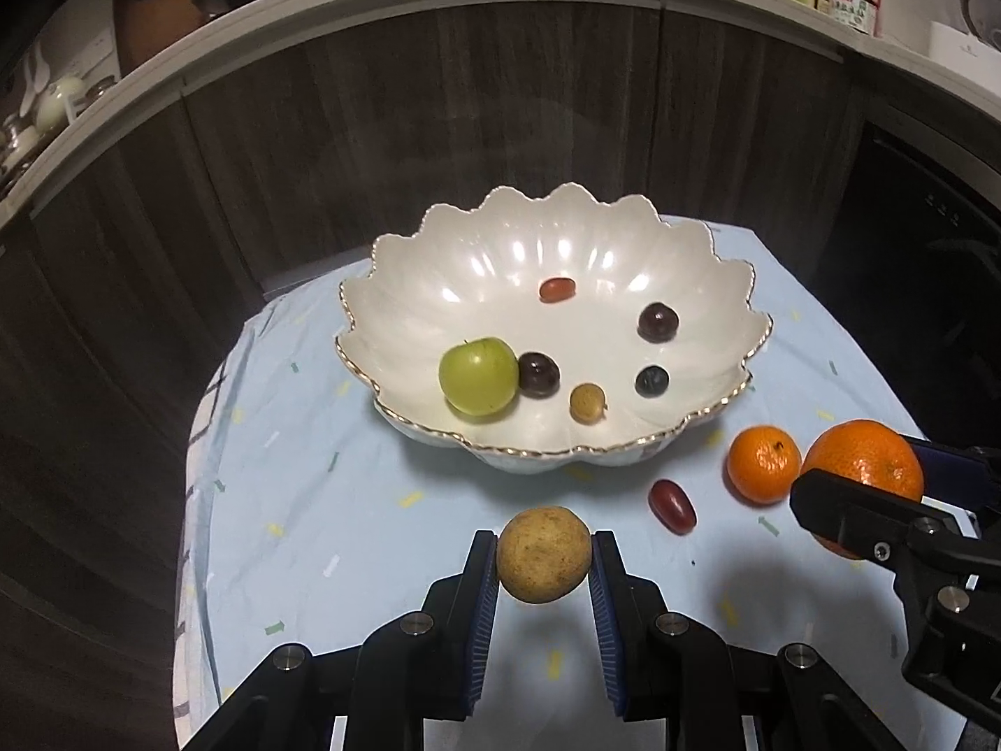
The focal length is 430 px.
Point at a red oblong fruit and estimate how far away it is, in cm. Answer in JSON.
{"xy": [672, 507], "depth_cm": 22.4}
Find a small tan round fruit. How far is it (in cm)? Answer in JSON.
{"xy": [542, 554], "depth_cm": 10.6}
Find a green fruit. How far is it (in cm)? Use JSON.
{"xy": [479, 375], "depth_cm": 23.9}
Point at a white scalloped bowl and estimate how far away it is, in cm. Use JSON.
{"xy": [408, 289], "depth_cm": 30.6}
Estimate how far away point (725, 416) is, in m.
0.272
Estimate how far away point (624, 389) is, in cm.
28.1
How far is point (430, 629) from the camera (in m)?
0.076
